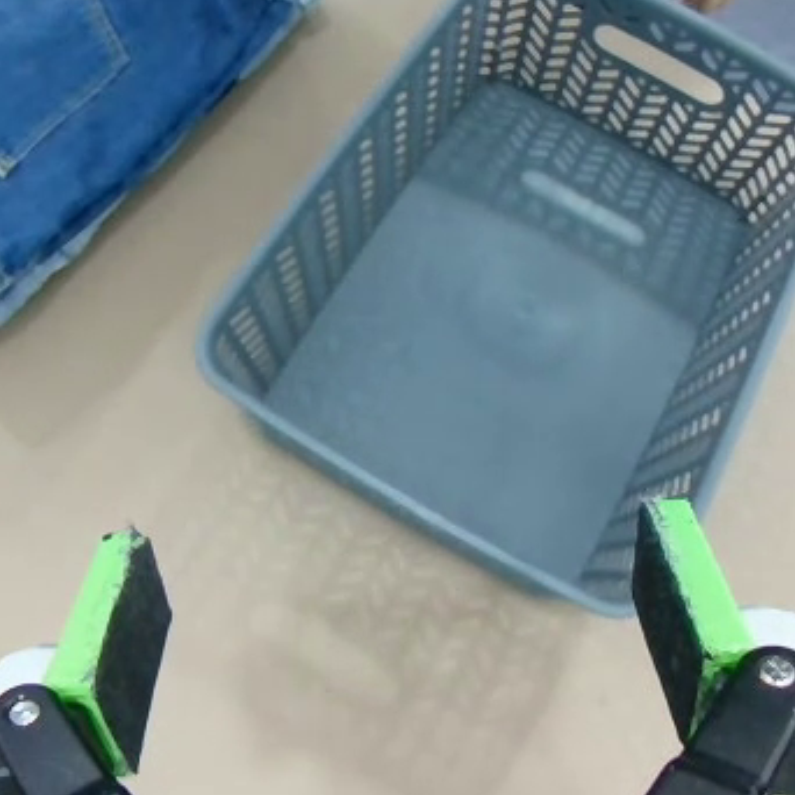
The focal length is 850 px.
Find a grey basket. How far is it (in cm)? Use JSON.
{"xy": [512, 314], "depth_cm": 49.3}
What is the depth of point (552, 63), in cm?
51.6
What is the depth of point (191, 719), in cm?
40.2
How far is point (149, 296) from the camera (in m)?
0.482
